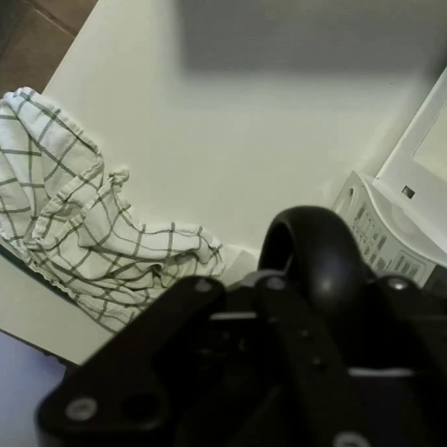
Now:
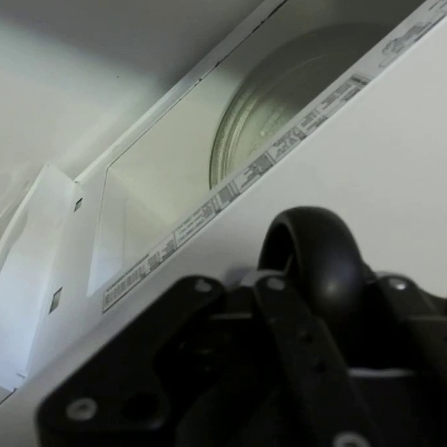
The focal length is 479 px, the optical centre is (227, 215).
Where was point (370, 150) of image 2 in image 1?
out of view
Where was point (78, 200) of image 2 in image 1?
[403, 189]
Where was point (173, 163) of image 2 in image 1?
out of view
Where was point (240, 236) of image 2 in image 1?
out of view
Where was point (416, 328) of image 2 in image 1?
on the gripper
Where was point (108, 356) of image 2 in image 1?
on the gripper
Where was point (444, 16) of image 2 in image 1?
out of view
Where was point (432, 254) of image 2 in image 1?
out of view
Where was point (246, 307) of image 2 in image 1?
on the gripper
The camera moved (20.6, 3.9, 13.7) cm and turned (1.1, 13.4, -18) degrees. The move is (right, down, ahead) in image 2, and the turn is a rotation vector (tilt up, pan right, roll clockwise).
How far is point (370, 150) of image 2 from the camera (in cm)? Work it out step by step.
Same point in image 1: out of view, so can't triangulate
Depth: about 22.3 cm
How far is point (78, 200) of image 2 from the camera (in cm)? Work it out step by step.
Same point in image 1: (403, 189)
Lens distortion: small
Without the rotation = (403, 189) rotated by (-1.1, -13.4, 18) degrees = (284, 235)
Parallax in x = 284 - 78 = 206 px
Pixels from centre = 284 - 227 = 57 px
Depth = (focal length * move right - pixels from centre * move ahead) / parallax = (479 * 20.6 - 57 * 13.7) / 206 = (9867.4 - 780.9) / 206 = 9086.5 / 206 = 44.1 cm
